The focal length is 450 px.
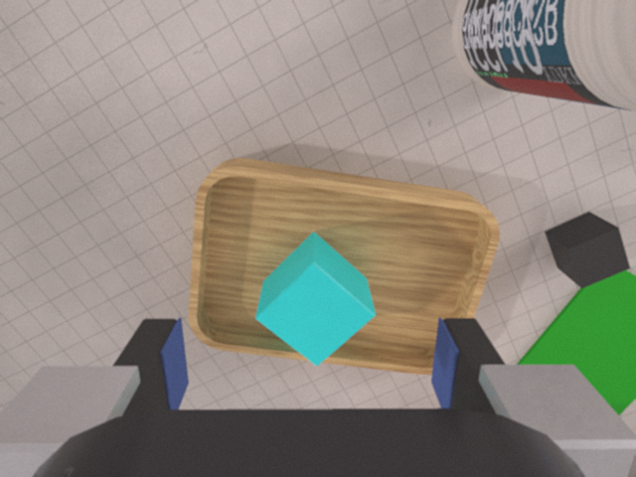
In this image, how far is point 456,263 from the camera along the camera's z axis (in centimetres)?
23.2

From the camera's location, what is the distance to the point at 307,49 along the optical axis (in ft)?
0.642

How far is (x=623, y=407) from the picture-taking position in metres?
0.269

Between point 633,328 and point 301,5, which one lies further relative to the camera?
point 633,328

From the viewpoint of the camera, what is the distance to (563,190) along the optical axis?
0.725ft

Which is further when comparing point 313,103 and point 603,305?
point 603,305

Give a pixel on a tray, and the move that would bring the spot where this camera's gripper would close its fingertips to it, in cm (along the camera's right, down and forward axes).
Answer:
(369, 233), offset (2.8, -3.4, 10.0)

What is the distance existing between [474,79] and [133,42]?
14.9 cm

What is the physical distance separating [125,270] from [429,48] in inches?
7.19

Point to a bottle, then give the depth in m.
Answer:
(551,48), 0.118 m

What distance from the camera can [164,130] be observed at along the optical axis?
20.7cm

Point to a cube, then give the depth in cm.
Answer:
(315, 300), 19.5 cm

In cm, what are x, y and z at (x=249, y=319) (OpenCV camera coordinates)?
(-3.7, 4.3, 24.2)

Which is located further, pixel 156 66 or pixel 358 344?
pixel 358 344

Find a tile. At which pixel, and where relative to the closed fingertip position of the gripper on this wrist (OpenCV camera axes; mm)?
(596,339), offset (157, 25, 126)

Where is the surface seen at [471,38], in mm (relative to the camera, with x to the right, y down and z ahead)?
(58, -76, 171)

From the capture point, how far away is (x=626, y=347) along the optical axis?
0.830 ft

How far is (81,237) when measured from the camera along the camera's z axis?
0.742 ft

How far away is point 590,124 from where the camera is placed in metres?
0.210

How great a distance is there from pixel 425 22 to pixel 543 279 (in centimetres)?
14.4

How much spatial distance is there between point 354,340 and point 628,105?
174mm
